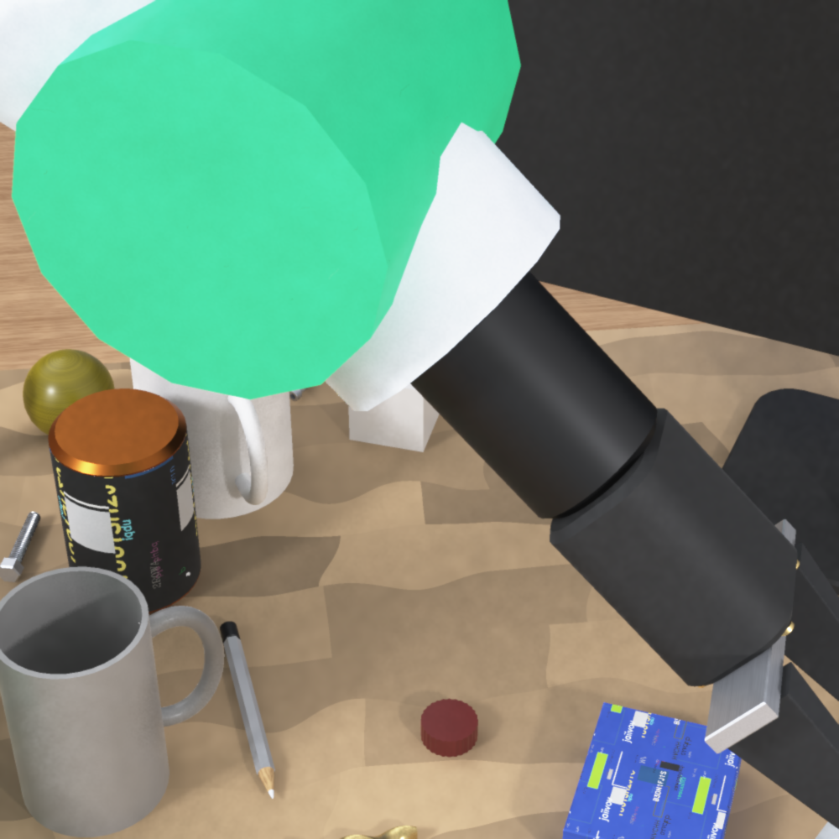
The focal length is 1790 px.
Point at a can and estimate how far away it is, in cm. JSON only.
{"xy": [128, 491], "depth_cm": 94.1}
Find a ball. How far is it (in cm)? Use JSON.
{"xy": [62, 384], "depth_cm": 108.7}
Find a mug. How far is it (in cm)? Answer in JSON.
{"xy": [99, 712], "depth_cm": 83.0}
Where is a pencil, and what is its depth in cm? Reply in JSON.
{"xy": [248, 705], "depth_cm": 93.7}
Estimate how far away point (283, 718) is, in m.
0.94
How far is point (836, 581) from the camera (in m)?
1.01
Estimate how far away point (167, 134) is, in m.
0.43
